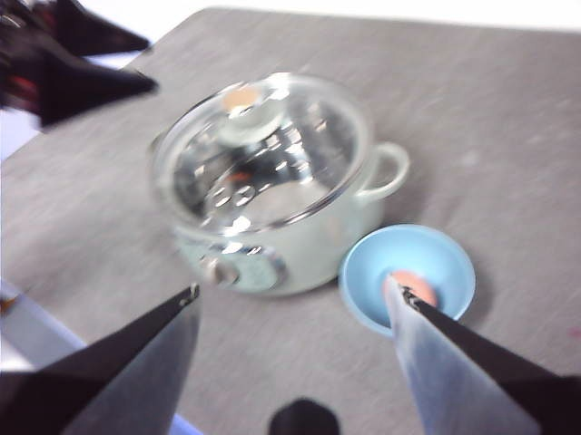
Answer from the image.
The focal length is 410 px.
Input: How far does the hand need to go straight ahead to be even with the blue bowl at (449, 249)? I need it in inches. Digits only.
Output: 9.7
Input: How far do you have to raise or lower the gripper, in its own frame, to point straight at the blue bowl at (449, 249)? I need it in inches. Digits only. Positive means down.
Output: 4.0
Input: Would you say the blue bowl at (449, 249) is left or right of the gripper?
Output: right
